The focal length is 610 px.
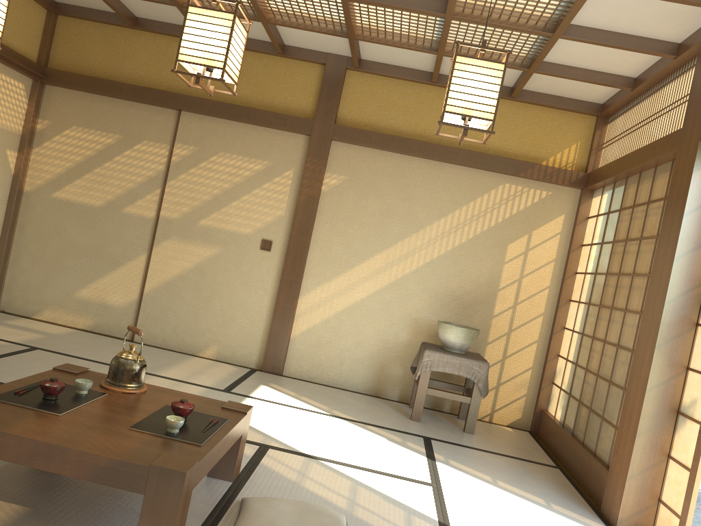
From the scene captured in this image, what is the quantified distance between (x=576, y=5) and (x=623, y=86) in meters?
1.39

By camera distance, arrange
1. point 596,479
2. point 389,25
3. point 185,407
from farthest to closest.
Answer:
point 389,25 > point 596,479 > point 185,407

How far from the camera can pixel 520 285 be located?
5.51m

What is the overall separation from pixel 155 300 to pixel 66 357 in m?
1.24

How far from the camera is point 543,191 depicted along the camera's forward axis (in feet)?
18.1

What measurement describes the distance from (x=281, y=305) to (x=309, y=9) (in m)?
2.53

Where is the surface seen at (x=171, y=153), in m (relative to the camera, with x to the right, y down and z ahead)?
(-1.69, -1.04, 5.75)

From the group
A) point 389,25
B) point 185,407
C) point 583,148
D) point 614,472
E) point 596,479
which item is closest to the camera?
point 185,407

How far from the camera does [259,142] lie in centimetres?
569

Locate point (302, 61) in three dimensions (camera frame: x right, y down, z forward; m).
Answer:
(-0.44, -1.87, 5.66)

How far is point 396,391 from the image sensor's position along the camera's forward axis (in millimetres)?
5580

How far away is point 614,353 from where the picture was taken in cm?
417

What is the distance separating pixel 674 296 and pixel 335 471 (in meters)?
2.12

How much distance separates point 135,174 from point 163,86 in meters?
0.88

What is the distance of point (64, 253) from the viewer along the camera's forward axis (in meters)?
5.84

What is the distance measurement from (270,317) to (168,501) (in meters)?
3.61

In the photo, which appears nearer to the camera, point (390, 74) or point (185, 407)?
point (185, 407)

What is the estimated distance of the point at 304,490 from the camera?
3.03 meters

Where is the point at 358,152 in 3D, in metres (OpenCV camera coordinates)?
(0.07, -1.02, 5.62)

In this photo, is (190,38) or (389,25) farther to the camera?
(389,25)

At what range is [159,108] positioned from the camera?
5.78 m

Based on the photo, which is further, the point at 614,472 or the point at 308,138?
the point at 308,138

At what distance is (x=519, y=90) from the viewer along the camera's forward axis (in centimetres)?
521
